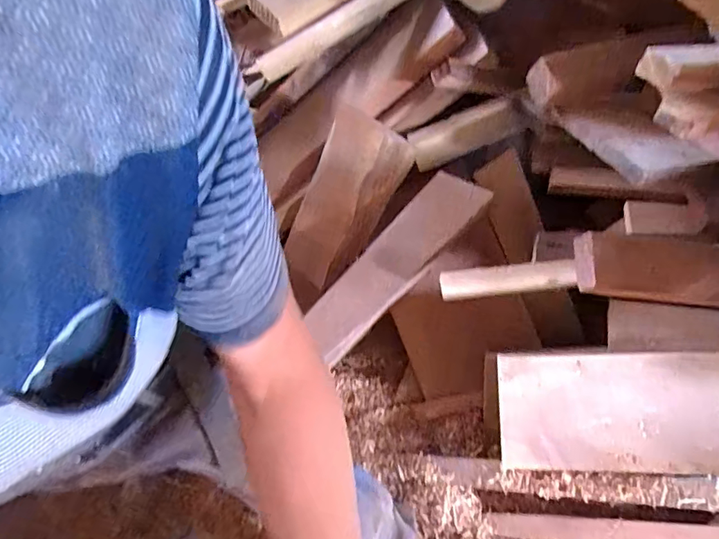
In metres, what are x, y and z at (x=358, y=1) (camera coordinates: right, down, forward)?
(-0.001, -0.583, 1.081)

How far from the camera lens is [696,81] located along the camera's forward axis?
0.744m

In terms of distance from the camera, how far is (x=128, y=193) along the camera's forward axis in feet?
0.758

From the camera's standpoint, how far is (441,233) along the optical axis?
104.1cm

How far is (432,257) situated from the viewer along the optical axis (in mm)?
1070

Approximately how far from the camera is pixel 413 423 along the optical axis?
46.80 inches

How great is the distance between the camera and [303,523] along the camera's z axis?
14.93 inches

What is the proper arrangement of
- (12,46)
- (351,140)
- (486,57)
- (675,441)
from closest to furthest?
(12,46), (675,441), (486,57), (351,140)

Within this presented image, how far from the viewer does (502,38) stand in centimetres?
114.0

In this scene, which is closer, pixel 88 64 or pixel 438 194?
pixel 88 64

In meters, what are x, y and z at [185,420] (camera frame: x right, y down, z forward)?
(-0.181, 0.158, 0.541)

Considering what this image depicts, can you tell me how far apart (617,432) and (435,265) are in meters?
0.525

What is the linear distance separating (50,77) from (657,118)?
2.703ft

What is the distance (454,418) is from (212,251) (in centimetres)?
98.4

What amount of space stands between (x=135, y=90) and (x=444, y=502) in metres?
1.025

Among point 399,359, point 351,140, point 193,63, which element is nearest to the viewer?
point 193,63

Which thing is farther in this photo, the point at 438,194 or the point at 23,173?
the point at 438,194

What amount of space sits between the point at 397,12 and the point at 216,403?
0.932m

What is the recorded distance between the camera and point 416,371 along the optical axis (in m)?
1.232

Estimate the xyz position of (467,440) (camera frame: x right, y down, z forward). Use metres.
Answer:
(0.243, 0.381, 1.113)

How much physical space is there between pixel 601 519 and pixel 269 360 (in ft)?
2.803

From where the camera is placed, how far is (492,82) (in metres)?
0.997

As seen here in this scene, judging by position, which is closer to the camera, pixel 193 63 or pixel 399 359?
pixel 193 63
